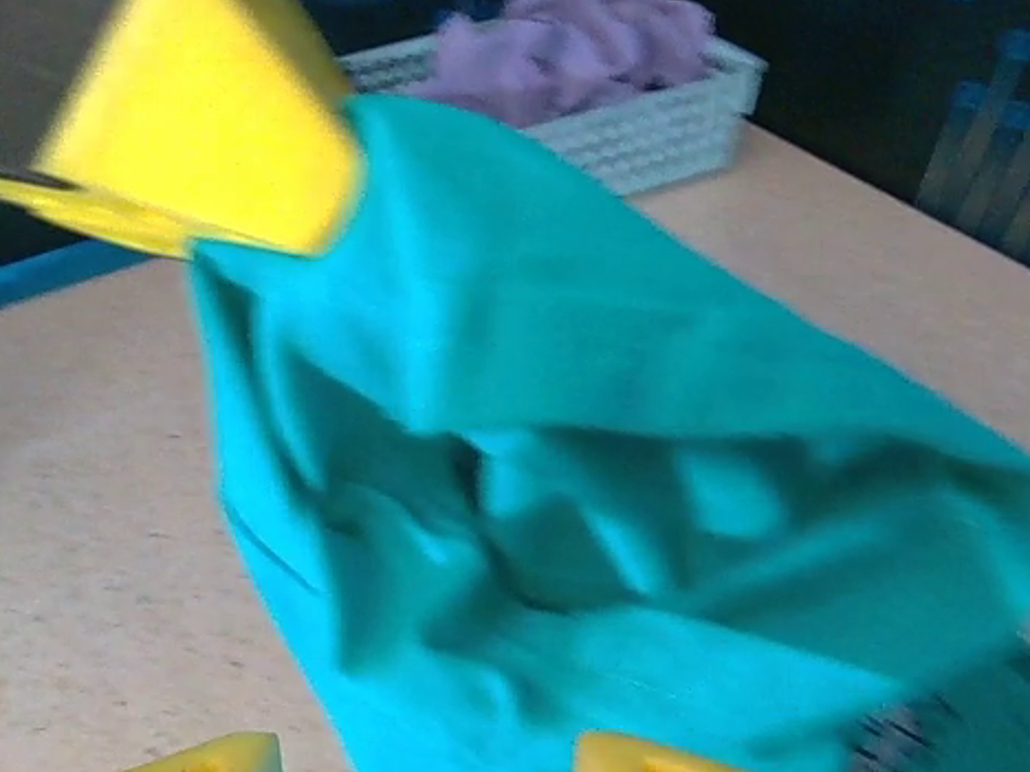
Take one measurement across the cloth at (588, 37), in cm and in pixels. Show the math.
True size ≈ 23.9 cm
Edges: (421, 81), (704, 7)
Size in pixels = sqrt((704 - 421)^2 + (81 - 7)^2) = 293 px
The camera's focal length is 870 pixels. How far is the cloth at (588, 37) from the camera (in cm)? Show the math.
Depth = focal length * true size / size in pixels = 870 * 23.9 / 293 = 71.0 cm
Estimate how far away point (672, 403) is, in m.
0.11
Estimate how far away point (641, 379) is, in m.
0.11
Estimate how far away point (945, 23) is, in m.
0.58
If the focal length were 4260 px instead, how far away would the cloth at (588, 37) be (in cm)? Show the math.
Depth = focal length * true size / size in pixels = 4260 * 23.9 / 293 = 347.5 cm
